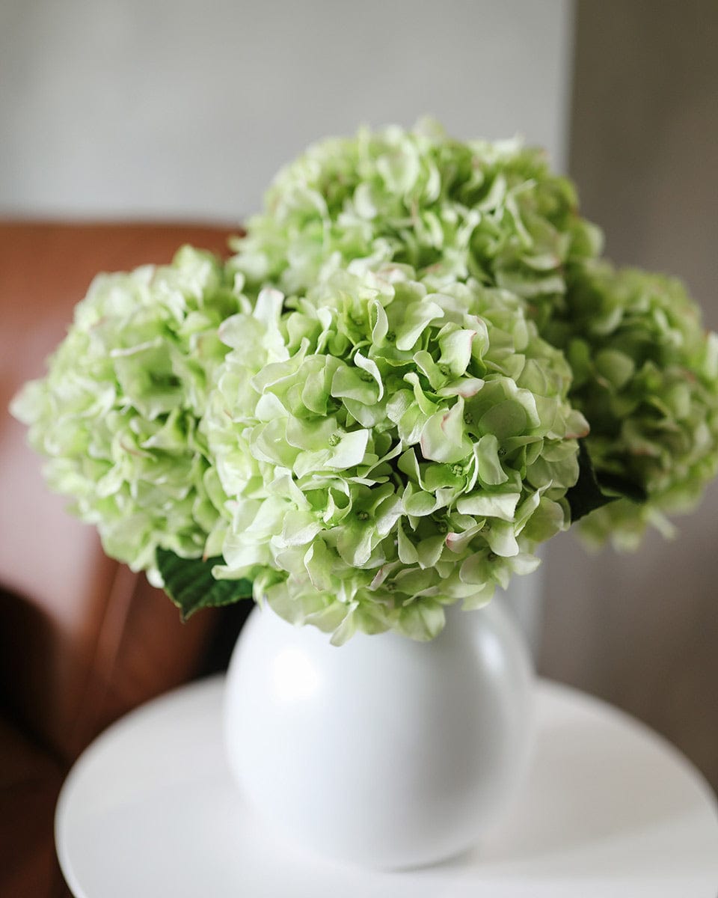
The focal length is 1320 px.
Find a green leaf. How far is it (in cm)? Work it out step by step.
Pixel: (197, 583)
Endpoints: (157, 566), (250, 597)
Size in pixels = sqrt((250 - 157)^2 + (597 - 566)^2) = 98 px
Real size ≈ 5.5 cm
Depth = focal length * real size / size in pixels = 1320 * 5.5 / 98 = 74.1 cm
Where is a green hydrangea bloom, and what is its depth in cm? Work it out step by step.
Pixel: (387, 448)
Endpoints: (215, 569), (547, 343)
Size in pixels = sqrt((547 - 215)^2 + (569 - 343)^2) = 402 px
Real size ≈ 19.3 cm
Depth = focal length * real size / size in pixels = 1320 * 19.3 / 402 = 63.4 cm
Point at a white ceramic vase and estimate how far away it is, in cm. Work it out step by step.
Pixel: (381, 735)
Endpoints: (227, 740), (531, 729)
Size in pixels = sqrt((531 - 227)^2 + (740 - 729)^2) = 304 px
Real size ≈ 17.3 cm
Depth = focal length * real size / size in pixels = 1320 * 17.3 / 304 = 75.1 cm
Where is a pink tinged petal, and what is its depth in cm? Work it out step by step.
Pixel: (490, 504)
Endpoints: (456, 504), (517, 503)
Size in pixels = sqrt((517 - 456)^2 + (504 - 503)^2) = 61 px
Real size ≈ 2.9 cm
Depth = focal length * real size / size in pixels = 1320 * 2.9 / 61 = 62.8 cm
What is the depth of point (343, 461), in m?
0.611
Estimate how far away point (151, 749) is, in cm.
92.3
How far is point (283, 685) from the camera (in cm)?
76.8
